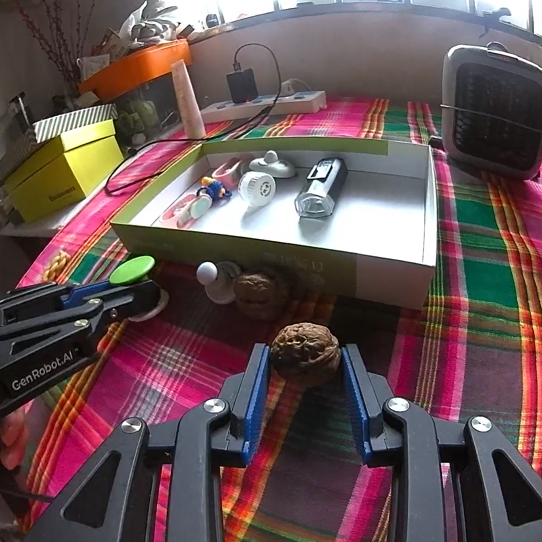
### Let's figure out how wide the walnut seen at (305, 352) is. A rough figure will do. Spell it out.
three centimetres

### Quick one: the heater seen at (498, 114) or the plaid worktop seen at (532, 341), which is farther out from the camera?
the heater

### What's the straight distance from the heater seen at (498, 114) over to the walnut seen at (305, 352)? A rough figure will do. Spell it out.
twenty-seven centimetres

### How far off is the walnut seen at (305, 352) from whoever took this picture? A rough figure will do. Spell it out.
eleven centimetres

